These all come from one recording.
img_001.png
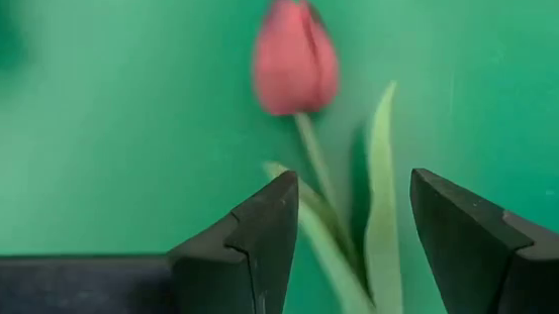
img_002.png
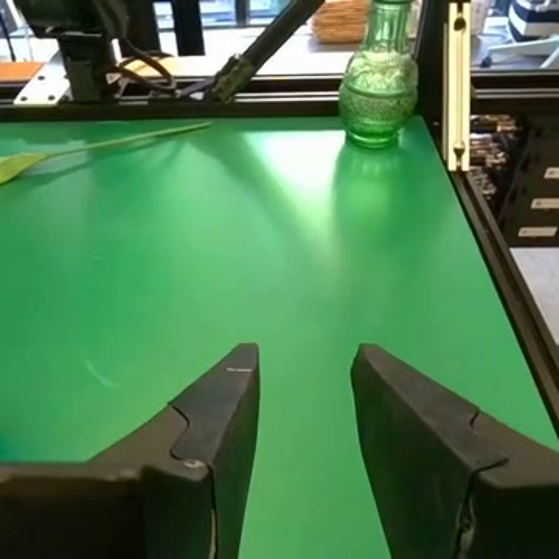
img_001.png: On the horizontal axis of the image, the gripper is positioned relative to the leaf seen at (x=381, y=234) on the left.
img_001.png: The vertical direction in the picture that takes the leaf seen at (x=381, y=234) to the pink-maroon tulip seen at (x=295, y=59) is up.
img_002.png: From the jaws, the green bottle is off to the right as seen in the photo.
